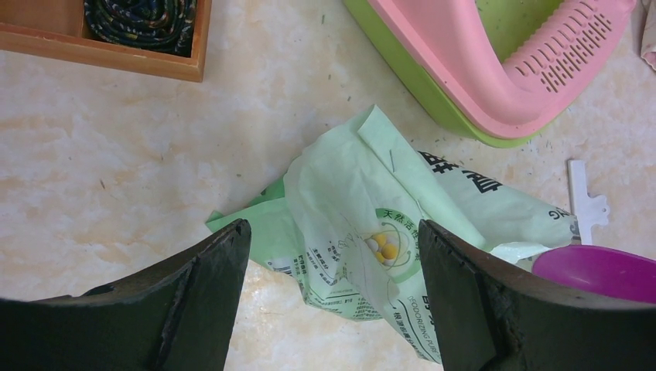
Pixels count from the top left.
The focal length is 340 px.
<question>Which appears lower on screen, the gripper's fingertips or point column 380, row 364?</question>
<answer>In the shot, point column 380, row 364 appears lower than the gripper's fingertips.</answer>
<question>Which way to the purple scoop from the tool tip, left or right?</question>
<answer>Should be right.</answer>
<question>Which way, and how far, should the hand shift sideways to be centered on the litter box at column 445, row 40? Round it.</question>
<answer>Roughly 0.10 m right for the litter box.</answer>
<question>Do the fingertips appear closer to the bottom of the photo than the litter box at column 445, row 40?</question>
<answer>Yes.</answer>
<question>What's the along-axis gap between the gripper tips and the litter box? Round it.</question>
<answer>Around 0.20 m to go.</answer>
